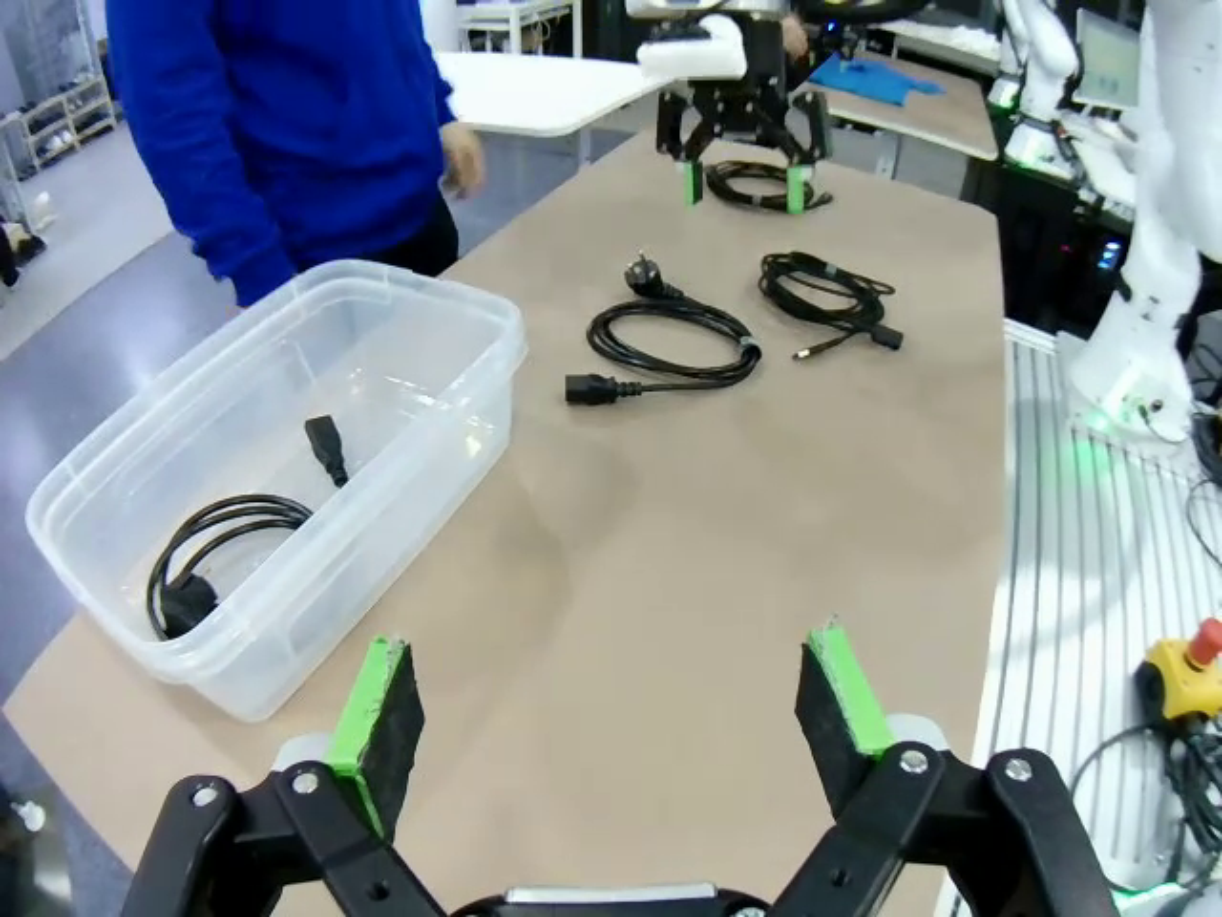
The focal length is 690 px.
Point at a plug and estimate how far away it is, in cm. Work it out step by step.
Position in the image: (592, 390)
Edges: (566, 390), (642, 390)
Size in the image = 642 − 566 = 76 px
Real size ≈ 6.4 cm
Depth = focal length × real size ÷ size in the image = 690 × 6.4 ÷ 76 = 58.1 cm
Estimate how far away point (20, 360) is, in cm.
218.4
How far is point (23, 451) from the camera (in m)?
1.799
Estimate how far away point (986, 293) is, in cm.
73.4
